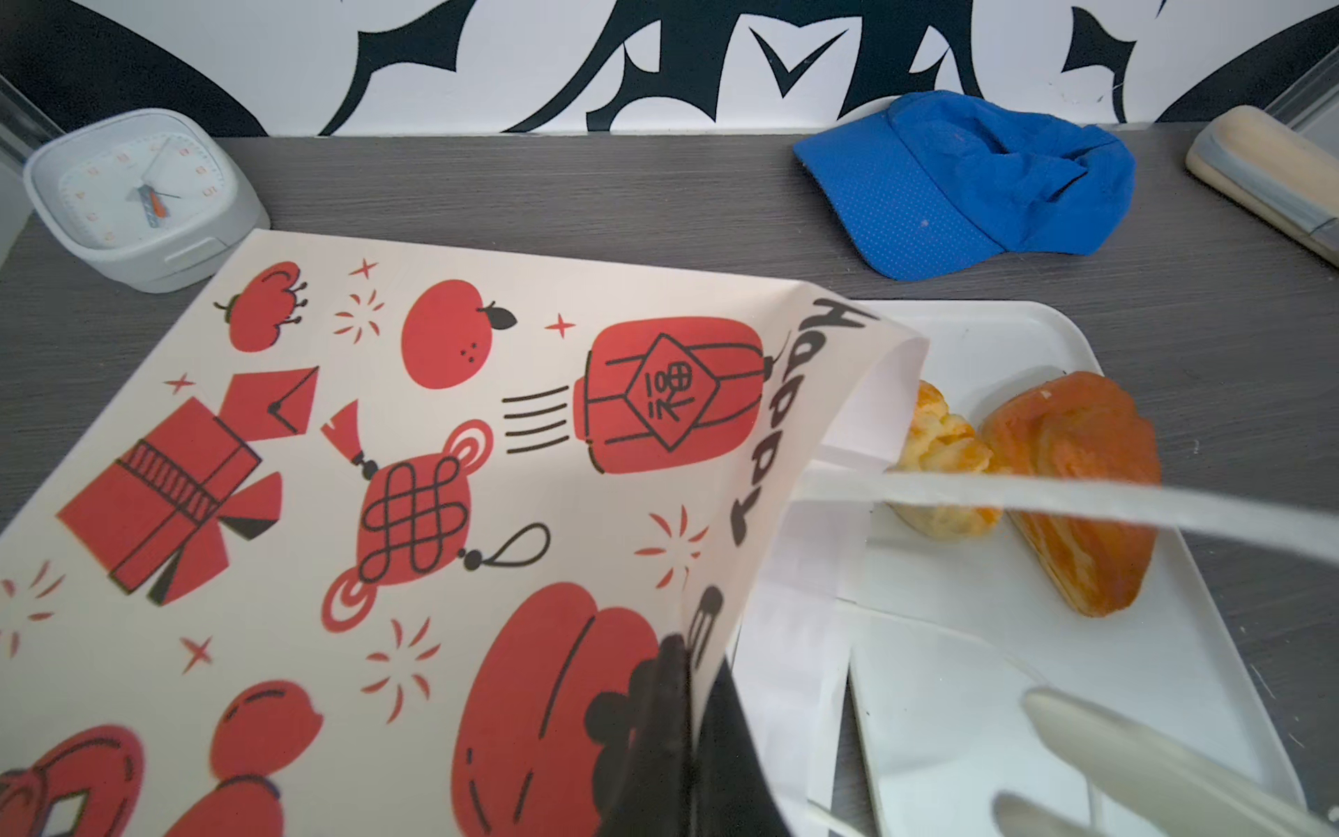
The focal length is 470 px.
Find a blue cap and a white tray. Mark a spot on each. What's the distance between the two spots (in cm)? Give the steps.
Blue cap: pixel (950, 178), depth ≈ 35.2 cm
White tray: pixel (1151, 660), depth ≈ 26.1 cm
Offset in the image plane ≈ 29.8 cm
Depth offset = 35.2 - 26.1 = 9.1 cm
Total distance = sqrt(offset in the image plane^2 + depth offset^2) = sqrt(29.8^2 + 9.1^2) = 31.2 cm
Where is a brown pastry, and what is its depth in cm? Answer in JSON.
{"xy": [1071, 428], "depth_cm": 27.1}
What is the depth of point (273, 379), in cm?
17.8
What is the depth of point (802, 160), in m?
0.372
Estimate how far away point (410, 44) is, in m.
0.352
